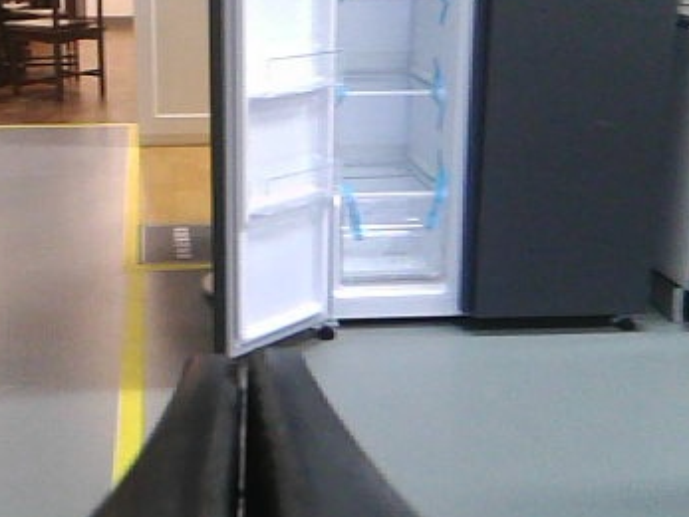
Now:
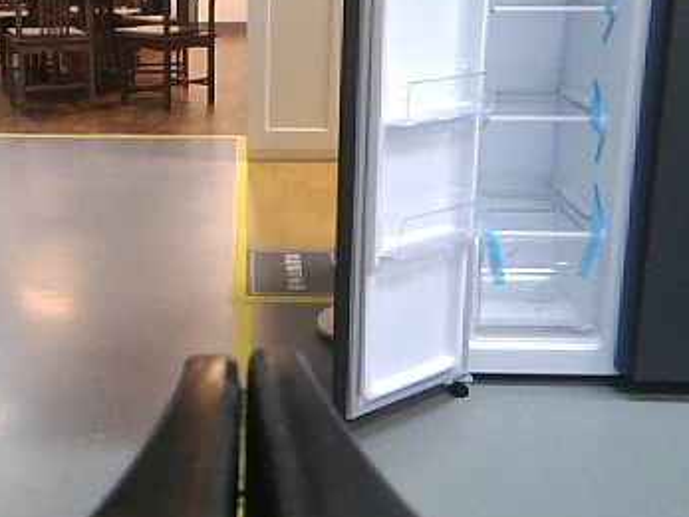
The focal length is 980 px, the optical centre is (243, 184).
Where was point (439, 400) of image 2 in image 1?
[309, 343]
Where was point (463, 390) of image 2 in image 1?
[330, 334]
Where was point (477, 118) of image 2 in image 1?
[331, 91]
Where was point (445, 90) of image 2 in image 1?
[301, 66]
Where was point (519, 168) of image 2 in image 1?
[377, 139]
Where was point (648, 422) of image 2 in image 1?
[484, 351]
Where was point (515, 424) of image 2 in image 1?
[372, 359]
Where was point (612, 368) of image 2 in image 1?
[457, 309]
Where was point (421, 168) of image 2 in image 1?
[283, 136]
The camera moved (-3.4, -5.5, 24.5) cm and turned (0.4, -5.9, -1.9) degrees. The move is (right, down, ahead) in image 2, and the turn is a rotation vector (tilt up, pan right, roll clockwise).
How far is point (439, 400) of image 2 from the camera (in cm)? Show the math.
Same point in image 1: (309, 343)
Lens distortion: small
Without the rotation = (309, 343) rotated by (-0.4, 5.9, 1.9) degrees = (406, 356)
Shift in y = 356 - 400 = -44 px
Pixels from centre = 356 - 184 = 172 px
Depth = (focal length * move down - pixels from centre * move ahead) / shift = (980 * (-5.5) - 172 * 24.5) / (-44) = (-5390 - 4214) / (-44) = -9604 / (-44) = 218.3 cm
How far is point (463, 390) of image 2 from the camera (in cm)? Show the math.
Same point in image 1: (330, 334)
Lens distortion: small
Without the rotation = (330, 334) rotated by (-0.4, 5.9, 1.9) degrees = (428, 348)
Shift in y = 348 - 390 = -42 px
Pixels from centre = 348 - 184 = 164 px
Depth = (focal length * move down - pixels from centre * move ahead) / shift = (980 * (-5.5) - 164 * 24.5) / (-42) = (-5390 - 4018) / (-42) = -9408 / (-42) = 224.0 cm
